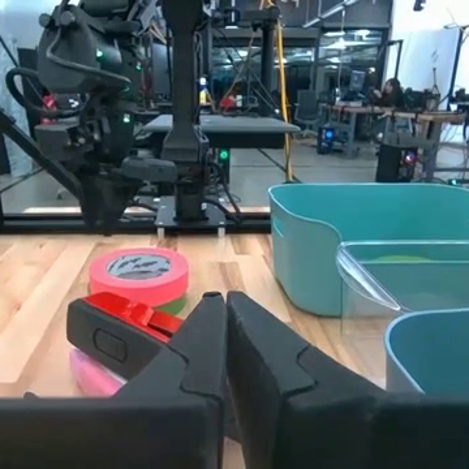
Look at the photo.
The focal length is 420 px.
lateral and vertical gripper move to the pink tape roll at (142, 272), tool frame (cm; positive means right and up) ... [-6.4, -15.6]
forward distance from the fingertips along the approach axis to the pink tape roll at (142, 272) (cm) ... 35.1
